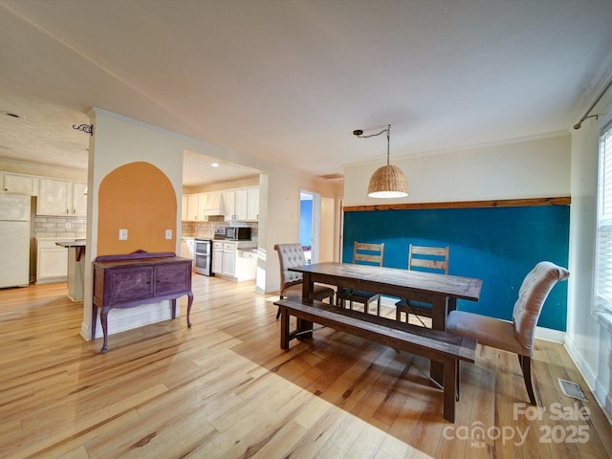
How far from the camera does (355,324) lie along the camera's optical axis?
2066 mm

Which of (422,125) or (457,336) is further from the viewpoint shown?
(422,125)

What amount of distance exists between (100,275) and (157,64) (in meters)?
1.99

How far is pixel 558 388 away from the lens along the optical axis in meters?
1.96

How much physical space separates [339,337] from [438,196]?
2427 mm

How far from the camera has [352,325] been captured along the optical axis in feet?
6.75

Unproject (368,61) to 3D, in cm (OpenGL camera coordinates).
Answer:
(44, 117, -175)

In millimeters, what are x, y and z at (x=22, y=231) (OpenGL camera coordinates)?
(-4989, -42, -4410)

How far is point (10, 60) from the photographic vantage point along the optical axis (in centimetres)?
182

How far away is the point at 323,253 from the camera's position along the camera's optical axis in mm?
6246

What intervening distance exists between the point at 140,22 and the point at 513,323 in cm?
336

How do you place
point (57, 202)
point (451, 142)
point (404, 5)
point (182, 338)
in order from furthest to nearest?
point (57, 202), point (451, 142), point (182, 338), point (404, 5)

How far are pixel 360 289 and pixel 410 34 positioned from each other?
1.95 metres

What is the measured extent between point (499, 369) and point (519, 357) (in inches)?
20.1

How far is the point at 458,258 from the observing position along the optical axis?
11.2 feet

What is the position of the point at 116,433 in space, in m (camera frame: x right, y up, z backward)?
(-1.10, -1.18, -1.45)

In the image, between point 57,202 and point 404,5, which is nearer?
point 404,5

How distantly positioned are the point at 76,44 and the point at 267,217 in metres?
3.16

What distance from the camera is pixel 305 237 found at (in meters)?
8.68

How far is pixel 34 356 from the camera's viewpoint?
224 cm

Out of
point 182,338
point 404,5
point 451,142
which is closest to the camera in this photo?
point 404,5

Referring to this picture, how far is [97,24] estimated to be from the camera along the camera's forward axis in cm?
147
